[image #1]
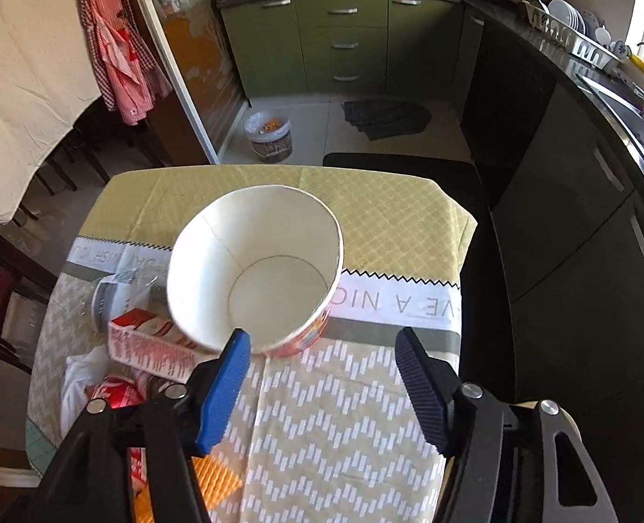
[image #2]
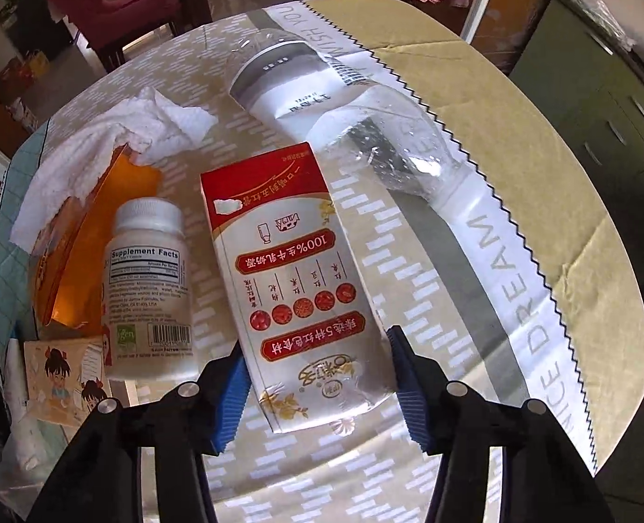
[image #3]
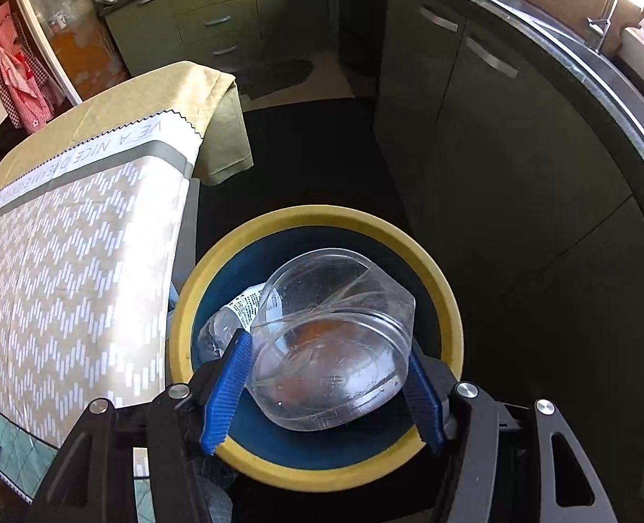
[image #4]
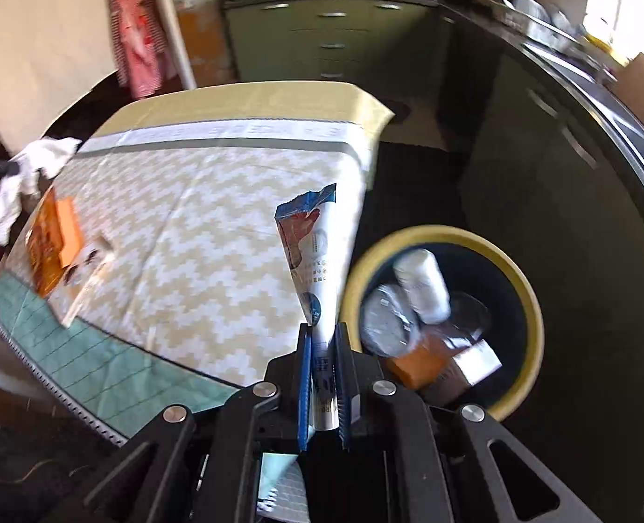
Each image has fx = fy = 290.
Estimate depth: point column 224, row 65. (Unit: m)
1.432
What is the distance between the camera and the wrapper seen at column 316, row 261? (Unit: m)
0.106
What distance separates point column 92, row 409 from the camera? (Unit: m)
0.175
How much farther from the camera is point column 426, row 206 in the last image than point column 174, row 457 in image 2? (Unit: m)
1.113
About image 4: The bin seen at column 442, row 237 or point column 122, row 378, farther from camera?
bin seen at column 442, row 237
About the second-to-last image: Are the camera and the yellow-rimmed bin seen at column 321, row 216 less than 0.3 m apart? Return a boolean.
True
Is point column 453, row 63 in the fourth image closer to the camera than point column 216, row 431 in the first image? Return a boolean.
False
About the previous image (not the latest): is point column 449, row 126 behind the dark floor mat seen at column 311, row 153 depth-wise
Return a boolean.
False
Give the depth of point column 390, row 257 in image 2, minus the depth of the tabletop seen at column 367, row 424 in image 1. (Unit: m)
-0.091
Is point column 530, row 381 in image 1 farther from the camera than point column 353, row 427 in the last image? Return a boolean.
True
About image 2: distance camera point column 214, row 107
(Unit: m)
0.162
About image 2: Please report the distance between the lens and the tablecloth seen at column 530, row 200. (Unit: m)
0.148
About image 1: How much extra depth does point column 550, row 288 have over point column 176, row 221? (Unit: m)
0.282
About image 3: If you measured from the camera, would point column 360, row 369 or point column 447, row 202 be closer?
point column 360, row 369
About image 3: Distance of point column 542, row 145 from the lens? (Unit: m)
0.286
